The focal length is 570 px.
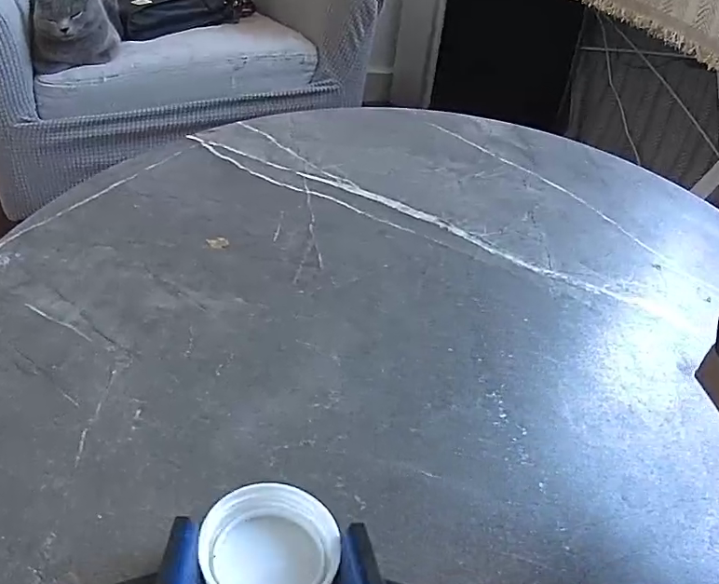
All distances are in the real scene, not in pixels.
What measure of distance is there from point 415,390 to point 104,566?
9.8 cm

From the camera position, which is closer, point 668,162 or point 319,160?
point 319,160

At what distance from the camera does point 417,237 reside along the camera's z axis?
0.225 m

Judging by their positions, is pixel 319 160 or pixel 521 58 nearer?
pixel 319 160

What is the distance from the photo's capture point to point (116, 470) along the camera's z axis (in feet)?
0.422

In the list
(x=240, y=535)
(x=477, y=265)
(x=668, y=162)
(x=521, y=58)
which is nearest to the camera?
(x=240, y=535)

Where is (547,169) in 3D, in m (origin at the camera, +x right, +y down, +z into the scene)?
(0.104, -0.070, 0.299)

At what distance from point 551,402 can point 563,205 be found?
0.134 m

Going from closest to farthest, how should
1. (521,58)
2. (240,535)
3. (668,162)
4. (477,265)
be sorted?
(240,535)
(477,265)
(668,162)
(521,58)

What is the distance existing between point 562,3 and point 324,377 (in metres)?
1.592

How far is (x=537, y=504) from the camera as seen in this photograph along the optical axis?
140 mm

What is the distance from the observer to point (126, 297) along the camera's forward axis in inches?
6.96

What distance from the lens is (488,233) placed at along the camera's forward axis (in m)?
0.236

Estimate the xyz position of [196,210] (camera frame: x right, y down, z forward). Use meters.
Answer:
(-0.063, -0.034, 0.220)

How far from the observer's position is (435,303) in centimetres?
19.6

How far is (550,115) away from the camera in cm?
160.2

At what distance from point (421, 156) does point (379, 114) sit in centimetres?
5.3

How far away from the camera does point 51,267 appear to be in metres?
0.184

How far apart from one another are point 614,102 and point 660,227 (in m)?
1.395

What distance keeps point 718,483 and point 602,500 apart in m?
0.052

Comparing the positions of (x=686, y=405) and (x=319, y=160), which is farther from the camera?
(x=319, y=160)

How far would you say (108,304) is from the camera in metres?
0.174

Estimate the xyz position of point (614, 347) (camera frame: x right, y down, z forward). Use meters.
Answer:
(0.093, 0.017, 0.194)
